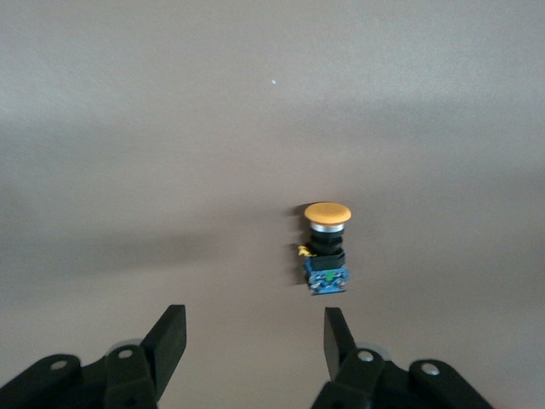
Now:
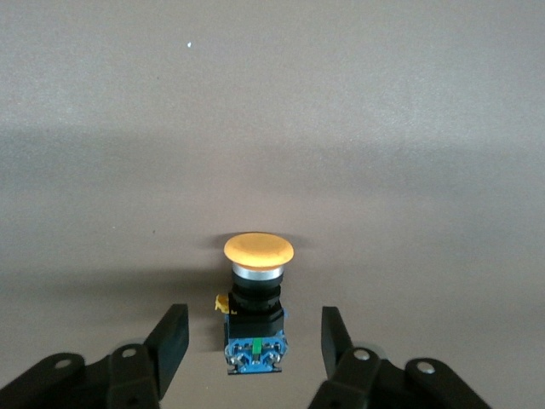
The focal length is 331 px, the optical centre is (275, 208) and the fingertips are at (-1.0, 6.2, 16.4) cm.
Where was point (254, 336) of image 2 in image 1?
[328, 269]
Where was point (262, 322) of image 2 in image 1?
[332, 260]
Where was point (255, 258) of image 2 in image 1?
[326, 218]
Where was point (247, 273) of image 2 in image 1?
[321, 227]
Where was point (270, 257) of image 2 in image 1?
[336, 217]
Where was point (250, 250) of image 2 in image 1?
[322, 212]
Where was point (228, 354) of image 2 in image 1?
[311, 282]
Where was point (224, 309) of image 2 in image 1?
[307, 254]
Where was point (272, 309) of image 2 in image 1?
[338, 251]
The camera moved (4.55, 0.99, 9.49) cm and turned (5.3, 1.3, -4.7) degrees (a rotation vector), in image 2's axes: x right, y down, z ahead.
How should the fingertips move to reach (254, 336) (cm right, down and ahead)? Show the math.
In image 1: (328, 269)
Lens distortion: small
With the camera's turn undone = (328, 269) rotated by (-5.3, -1.3, 4.7) degrees = (315, 305)
Shift in x = 315 - 254 = 61 px
Pixels from centre = 315 - 275 = 40 px
Depth = (focal length * move right - pixels from centre * move ahead) / shift = (331 * 4.55 - 40 * 9.49) / 61 = (1506.05 - 379.6) / 61 = 1126.45 / 61 = 18.5 cm
Right of the camera = (x - centre x) * depth / focal length = (254 - 275) * 18.5 / 331 = -1.2 cm
Down from the camera = (y - centre y) * depth / focal length = (336 - 208) * 18.5 / 331 = 7.2 cm
From the fingertips = (right, down, depth) - fingertips = (-1.2, 7.2, 18.5) - (-1.0, 6.2, 16.4) = (-0.2, 1.0, 2.1) cm
If I closed now, would that point be between the fingertips? no
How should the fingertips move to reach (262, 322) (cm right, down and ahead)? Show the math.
In image 1: (332, 260)
Lens distortion: small
With the camera's turn undone = (332, 260) rotated by (-5.3, -1.3, 4.7) degrees = (320, 296)
Shift in x = 320 - 262 = 58 px
Pixels from centre = 320 - 275 = 45 px
Depth = (focal length * move right - pixels from centre * move ahead) / shift = (331 * 4.55 - 45 * 9.49) / 58 = (1506.05 - 427.05) / 58 = 1079 / 58 = 18.6 cm
Right of the camera = (x - centre x) * depth / focal length = (262 - 275) * 18.6 / 331 = -0.7 cm
Down from the camera = (y - centre y) * depth / focal length = (322 - 208) * 18.6 / 331 = 6.4 cm
From the fingertips = (right, down, depth) - fingertips = (-0.7, 6.4, 18.6) - (-1.0, 6.2, 16.4) = (0.3, 0.2, 2.2) cm
If I closed now, would that point be between the fingertips? no
